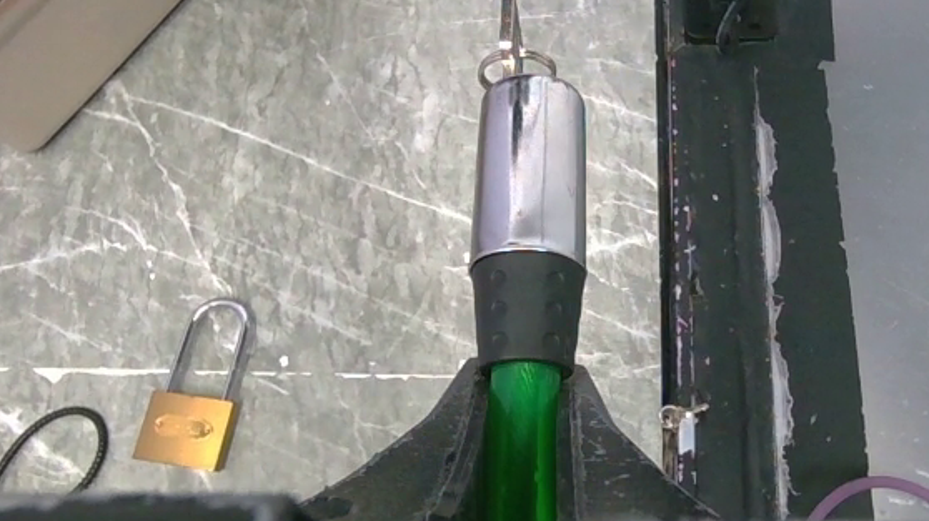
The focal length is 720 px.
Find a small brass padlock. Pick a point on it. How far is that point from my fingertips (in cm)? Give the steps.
Where the fingertips would meet: pixel (534, 378), depth ≈ 14.9 cm
Small brass padlock: pixel (185, 431), depth ≈ 46.0 cm
Ahead = object depth - fingertip depth = 46.0 - 14.9 = 31.1 cm
Right of the fingertips ≈ -23.8 cm
Down from the fingertips ≈ 7.1 cm
Total distance = sqrt(ahead^2 + right^2 + down^2) = sqrt(31.1^2 + (-23.8)^2 + 7.1^2) = 39.8 cm
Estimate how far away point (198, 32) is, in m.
0.576
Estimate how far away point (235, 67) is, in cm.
56.4
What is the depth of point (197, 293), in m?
0.506
